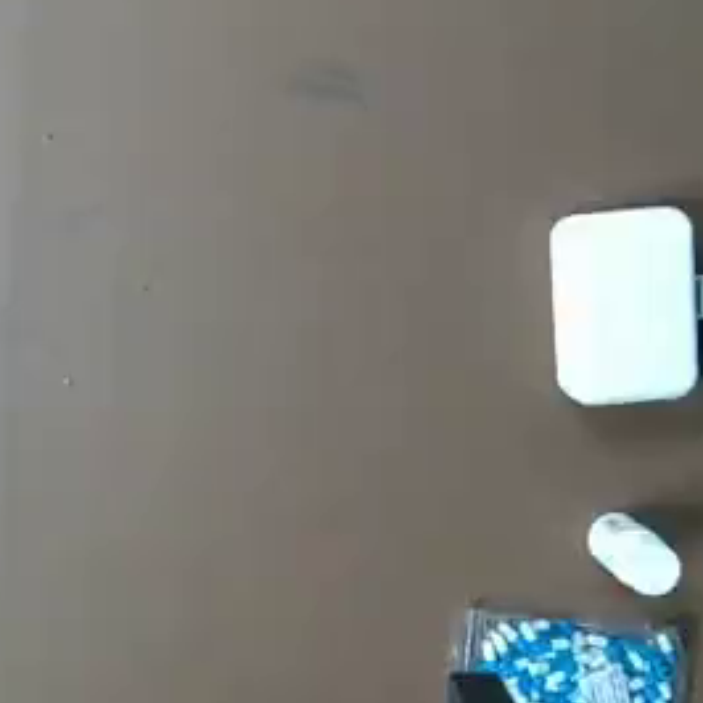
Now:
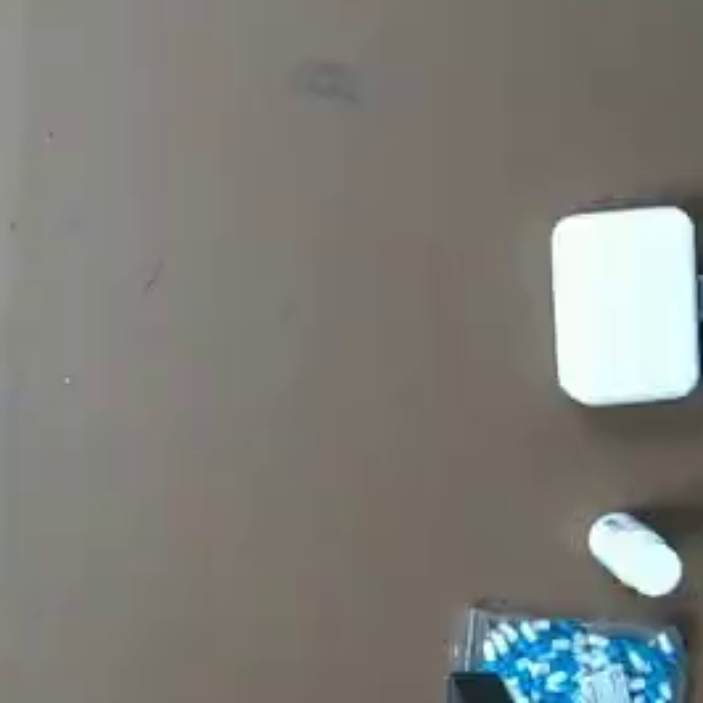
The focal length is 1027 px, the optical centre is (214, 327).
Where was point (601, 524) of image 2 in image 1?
[599, 524]
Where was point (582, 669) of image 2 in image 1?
[581, 669]
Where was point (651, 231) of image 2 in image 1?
[649, 231]
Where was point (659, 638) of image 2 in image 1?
[658, 637]
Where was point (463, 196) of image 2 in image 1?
[461, 197]
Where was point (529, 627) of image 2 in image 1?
[529, 627]
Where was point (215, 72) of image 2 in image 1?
[213, 73]
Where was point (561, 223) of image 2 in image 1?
[559, 223]
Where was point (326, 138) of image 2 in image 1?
[324, 139]
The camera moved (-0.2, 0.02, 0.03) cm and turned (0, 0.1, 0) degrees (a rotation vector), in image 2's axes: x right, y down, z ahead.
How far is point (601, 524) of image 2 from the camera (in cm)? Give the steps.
Same point in image 1: (599, 524)
Lens distortion: small
Corrected for the turn = (599, 524) rotated by (0, -0.1, 0) degrees = (597, 524)
Disparity in x = 597 − 601 = -4 px, too small to triangulate
Estimated depth ≈ 61.5 cm
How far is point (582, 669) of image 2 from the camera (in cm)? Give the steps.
Same point in image 1: (581, 669)
Lens distortion: small
Corrected for the turn = (581, 669) rotated by (0, -0.1, 0) degrees = (579, 669)
Disparity in x = 579 − 582 = -3 px, too small to triangulate
Estimated depth ≈ 62.0 cm
